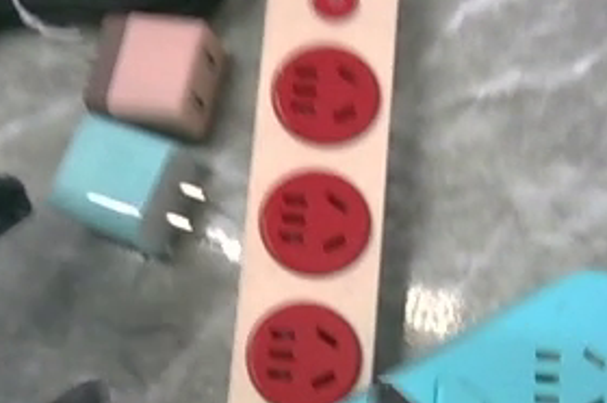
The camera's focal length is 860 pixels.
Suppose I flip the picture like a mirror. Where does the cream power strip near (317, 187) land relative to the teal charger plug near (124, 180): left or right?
left

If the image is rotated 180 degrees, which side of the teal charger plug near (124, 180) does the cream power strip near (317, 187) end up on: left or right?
left

